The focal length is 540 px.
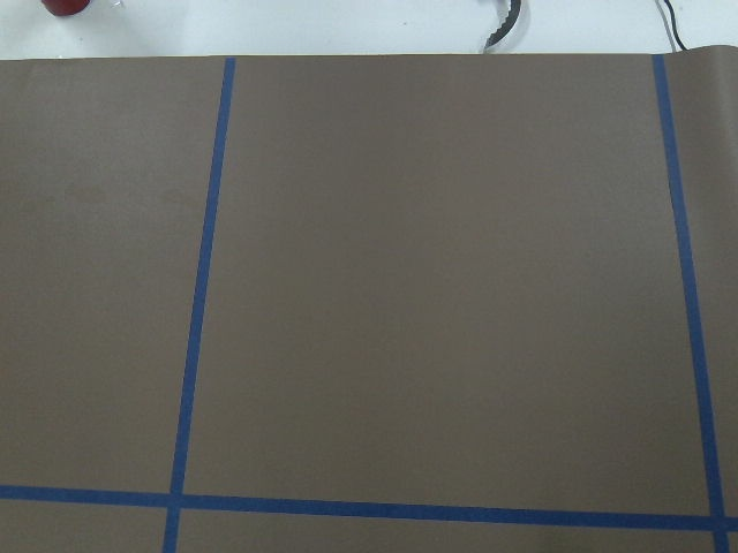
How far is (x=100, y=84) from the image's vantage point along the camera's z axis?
0.516m

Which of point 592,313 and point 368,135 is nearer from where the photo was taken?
point 592,313

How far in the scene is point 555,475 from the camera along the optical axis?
1.309ft

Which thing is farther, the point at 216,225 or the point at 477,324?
the point at 216,225

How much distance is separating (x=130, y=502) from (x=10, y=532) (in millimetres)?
96

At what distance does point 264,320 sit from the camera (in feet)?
1.456

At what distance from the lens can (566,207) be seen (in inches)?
17.96

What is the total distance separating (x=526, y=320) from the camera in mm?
432

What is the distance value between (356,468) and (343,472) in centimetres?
1.1

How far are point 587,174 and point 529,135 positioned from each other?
6.1 cm

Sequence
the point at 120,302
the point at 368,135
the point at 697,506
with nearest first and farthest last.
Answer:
1. the point at 697,506
2. the point at 120,302
3. the point at 368,135

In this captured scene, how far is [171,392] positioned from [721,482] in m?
0.424

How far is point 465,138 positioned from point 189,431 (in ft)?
1.113

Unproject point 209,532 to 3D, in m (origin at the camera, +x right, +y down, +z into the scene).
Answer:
(-0.120, 0.190, 0.402)

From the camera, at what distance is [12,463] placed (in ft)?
1.388

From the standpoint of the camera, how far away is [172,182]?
48.3cm

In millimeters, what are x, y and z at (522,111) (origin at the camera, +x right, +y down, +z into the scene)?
(138, -152, 484)

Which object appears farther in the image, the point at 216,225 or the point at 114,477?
the point at 216,225

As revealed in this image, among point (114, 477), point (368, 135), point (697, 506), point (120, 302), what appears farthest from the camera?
point (368, 135)

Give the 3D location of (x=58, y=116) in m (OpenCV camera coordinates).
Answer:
(-0.296, -0.155, 0.509)

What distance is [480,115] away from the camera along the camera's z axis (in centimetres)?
48.5

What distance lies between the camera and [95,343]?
447 mm

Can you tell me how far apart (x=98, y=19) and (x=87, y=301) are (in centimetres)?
40.6
